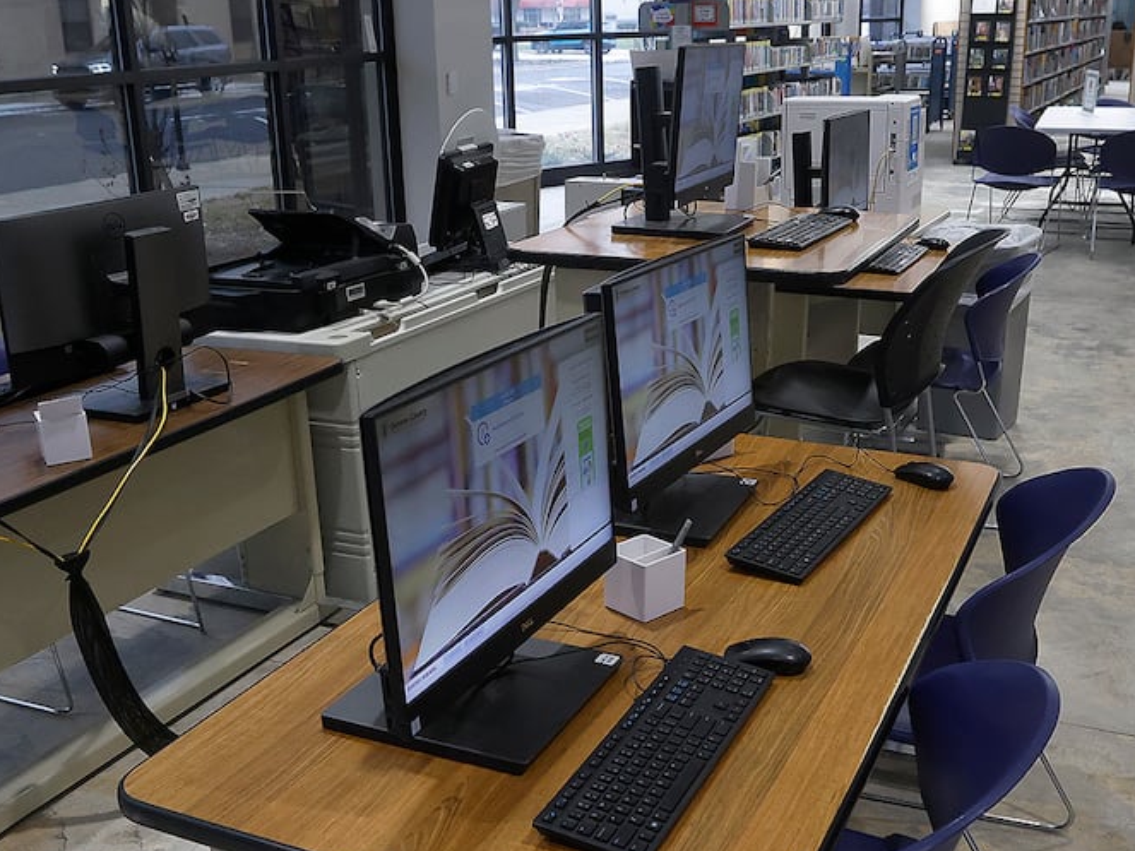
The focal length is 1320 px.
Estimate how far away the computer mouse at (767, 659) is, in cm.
200.8
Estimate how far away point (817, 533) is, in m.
2.480
